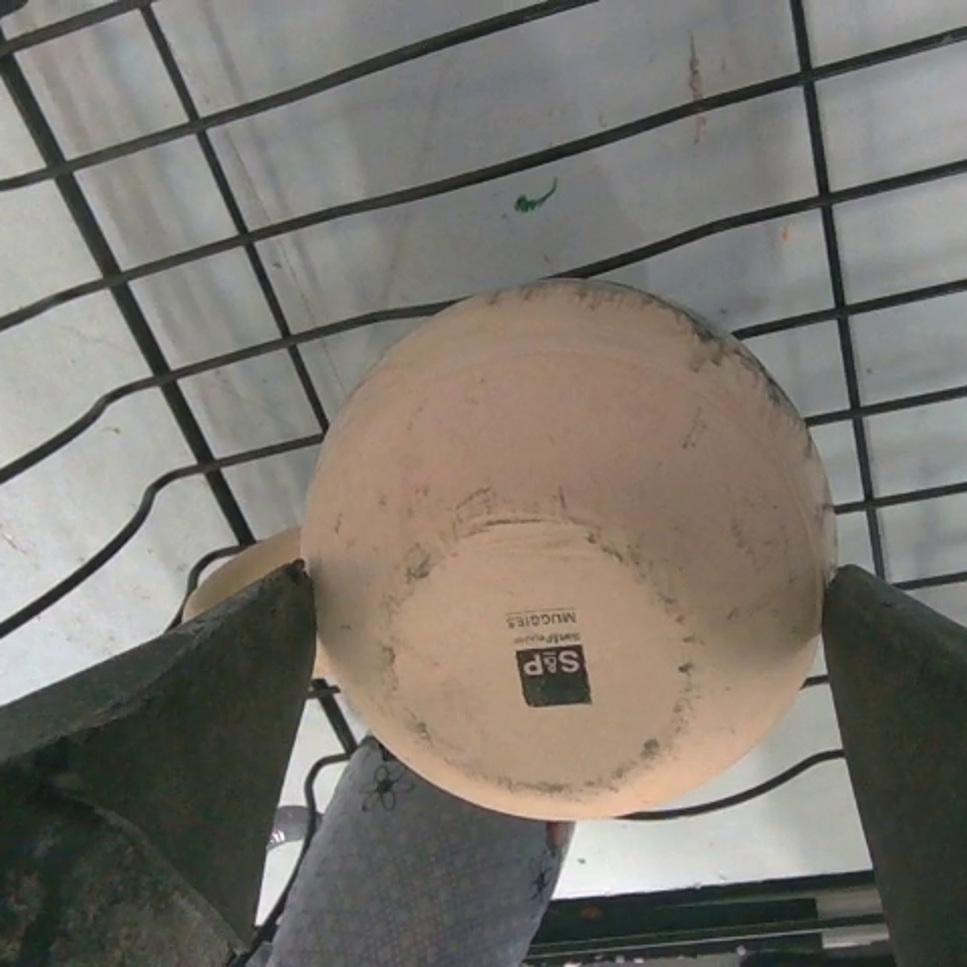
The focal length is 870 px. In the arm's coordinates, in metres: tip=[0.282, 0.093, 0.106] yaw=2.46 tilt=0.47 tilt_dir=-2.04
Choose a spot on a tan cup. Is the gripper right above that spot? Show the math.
Tan cup: pixel (569, 508)
Going straight down, the gripper lands at: (569, 582)
Offset right in the picture ~ 0.002 m
Offset up in the picture ~ 0.023 m
Picture right, in the arm's axes = (cos(yaw), sin(yaw)) = (cos(2.46), sin(2.46)) = (-0.777, 0.630)
Picture up, in the arm's axes = (-sin(yaw), cos(yaw)) = (-0.630, -0.777)
Move = offset right * picture right + offset up * picture up = 0.002 * (-0.777, 0.630) + 0.023 * (-0.630, -0.777) = (-0.016, -0.017) m
Target = tip + move = (0.282, 0.093) + (-0.016, -0.017) = (0.266, 0.076) m
Length of the move = sqrt((-0.016)**2 + (-0.017)**2) = 0.023 m
Lined up (within 0.02 m)? 0.023 >= 0.02, so no
